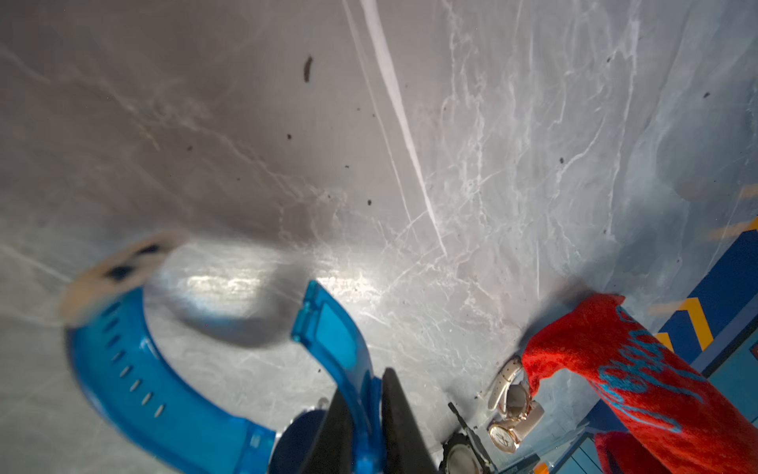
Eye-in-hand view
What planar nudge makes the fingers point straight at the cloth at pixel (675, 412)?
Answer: right by 21.3 centimeters, down by 10.1 centimeters
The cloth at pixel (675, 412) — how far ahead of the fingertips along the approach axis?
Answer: approximately 5.0 centimeters
